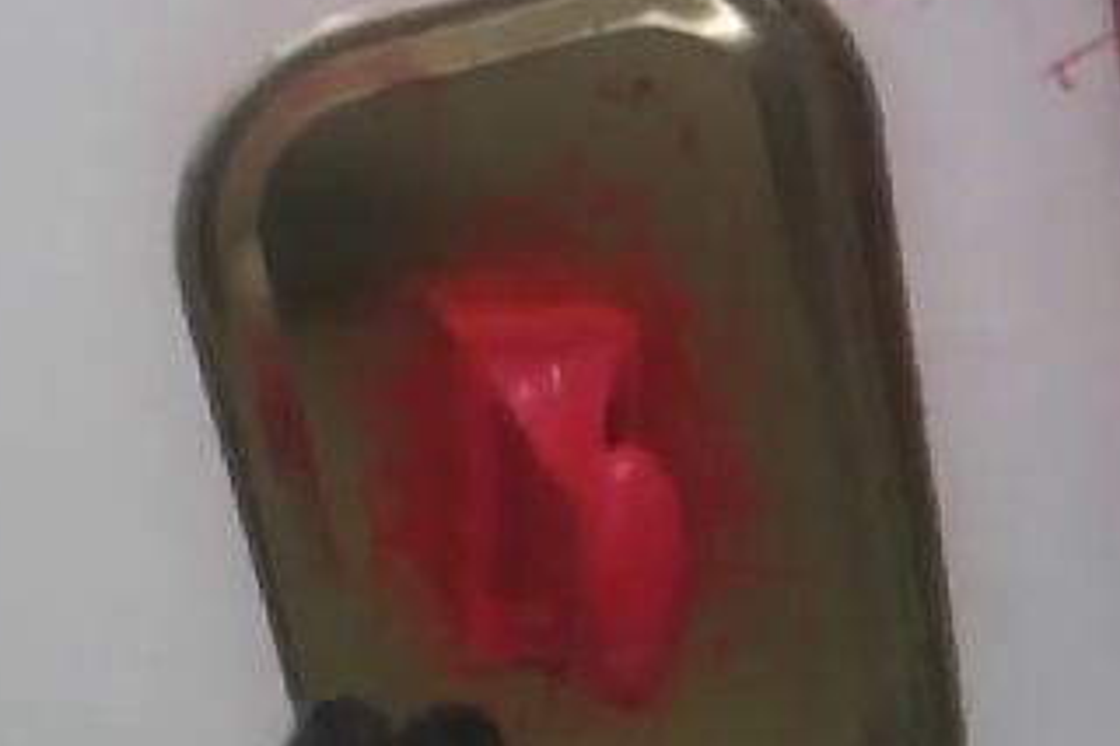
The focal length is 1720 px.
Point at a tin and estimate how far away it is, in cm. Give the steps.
Location: (659, 110)
Edges: (256, 557), (915, 393)
Span in pixels = sqrt((915 - 256)**2 + (557 - 393)**2) = 679 px
Real span ~ 8.9 cm
Distance = focal length * real span / span in pixels = 1720 * 8.9 / 679 = 22.5 cm
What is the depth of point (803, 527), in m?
0.229
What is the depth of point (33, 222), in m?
0.209
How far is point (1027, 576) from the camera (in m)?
0.240
